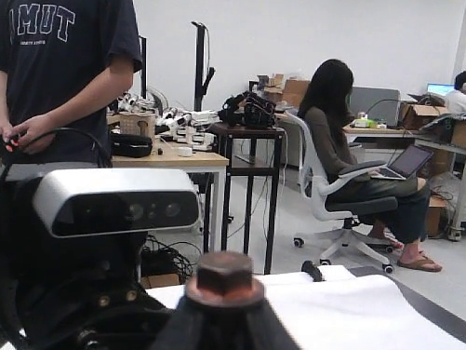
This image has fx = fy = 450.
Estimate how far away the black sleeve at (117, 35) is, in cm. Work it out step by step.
True span: about 9.8 cm
Edges: (102, 37), (138, 33)
Apparent span = sqrt((138 - 102)^2 + (37 - 33)^2) = 36 px
Depth = focal length * true span / apparent span = 450 * 9.8 / 36 = 122.5 cm
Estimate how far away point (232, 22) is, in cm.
429.1
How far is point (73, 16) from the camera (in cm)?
124.5
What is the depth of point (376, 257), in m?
2.833
